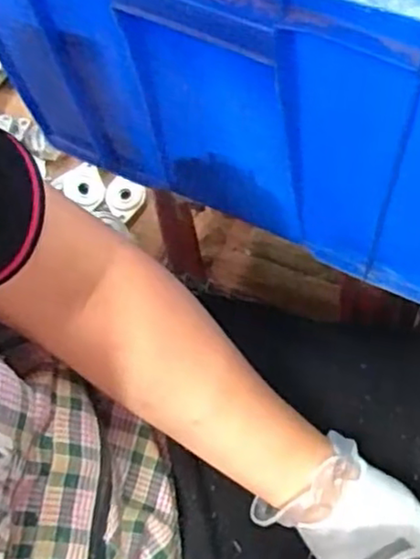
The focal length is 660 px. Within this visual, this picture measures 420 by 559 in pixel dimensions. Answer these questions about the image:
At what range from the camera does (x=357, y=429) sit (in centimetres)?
48.0

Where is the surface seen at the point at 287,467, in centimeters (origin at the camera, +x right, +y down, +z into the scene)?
(5.2, 12.4, 43.0)

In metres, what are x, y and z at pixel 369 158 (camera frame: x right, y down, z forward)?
(0.104, -0.078, 0.423)

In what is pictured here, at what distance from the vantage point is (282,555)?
1.679ft

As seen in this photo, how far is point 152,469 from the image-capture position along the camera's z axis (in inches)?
17.76

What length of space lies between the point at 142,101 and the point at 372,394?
0.28 m

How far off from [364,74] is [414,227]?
165 mm

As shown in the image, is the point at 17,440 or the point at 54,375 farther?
the point at 54,375

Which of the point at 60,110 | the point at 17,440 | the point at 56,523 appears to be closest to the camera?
the point at 17,440

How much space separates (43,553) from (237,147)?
0.965 feet

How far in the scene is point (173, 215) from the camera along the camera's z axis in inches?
30.61

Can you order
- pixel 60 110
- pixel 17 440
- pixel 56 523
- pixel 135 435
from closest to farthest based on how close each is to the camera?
1. pixel 17 440
2. pixel 56 523
3. pixel 135 435
4. pixel 60 110

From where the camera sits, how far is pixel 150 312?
15.50 inches

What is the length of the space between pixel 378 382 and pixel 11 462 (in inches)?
11.16

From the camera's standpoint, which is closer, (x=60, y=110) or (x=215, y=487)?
(x=215, y=487)

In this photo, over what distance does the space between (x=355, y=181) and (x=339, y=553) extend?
27.1 cm

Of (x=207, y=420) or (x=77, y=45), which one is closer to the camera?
(x=207, y=420)

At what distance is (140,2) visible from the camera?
0.36 metres

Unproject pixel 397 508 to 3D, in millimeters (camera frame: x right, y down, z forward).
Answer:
(133, 162, 452)

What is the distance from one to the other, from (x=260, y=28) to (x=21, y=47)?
0.24m

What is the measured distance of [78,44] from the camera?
46.1 centimetres

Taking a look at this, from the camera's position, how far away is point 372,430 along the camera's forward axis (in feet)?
1.57

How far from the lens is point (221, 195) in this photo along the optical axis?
1.841 feet
